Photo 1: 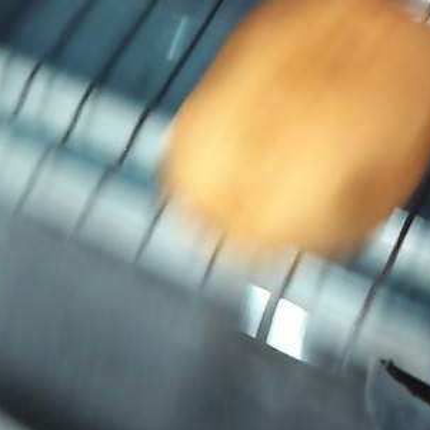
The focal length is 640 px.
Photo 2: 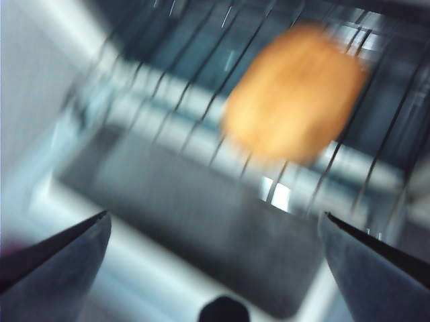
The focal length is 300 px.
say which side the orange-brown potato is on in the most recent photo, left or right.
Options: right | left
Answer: right
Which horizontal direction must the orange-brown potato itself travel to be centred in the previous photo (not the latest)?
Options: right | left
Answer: left
